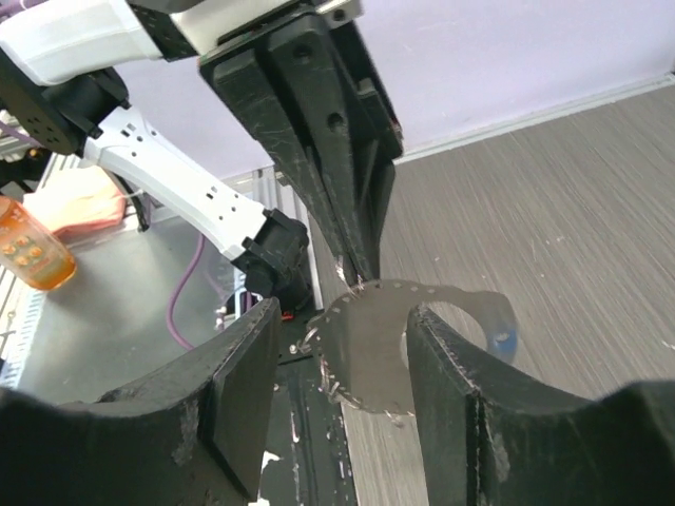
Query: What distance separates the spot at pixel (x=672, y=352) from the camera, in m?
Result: around 0.48 m
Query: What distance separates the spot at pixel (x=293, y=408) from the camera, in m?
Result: around 0.54 m
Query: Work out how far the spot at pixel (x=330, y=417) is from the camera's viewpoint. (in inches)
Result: around 21 in
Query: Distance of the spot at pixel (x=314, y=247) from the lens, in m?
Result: around 0.71 m
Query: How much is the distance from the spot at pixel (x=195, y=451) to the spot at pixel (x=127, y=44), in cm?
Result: around 35 cm
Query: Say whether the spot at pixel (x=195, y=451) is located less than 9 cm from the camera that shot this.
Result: yes
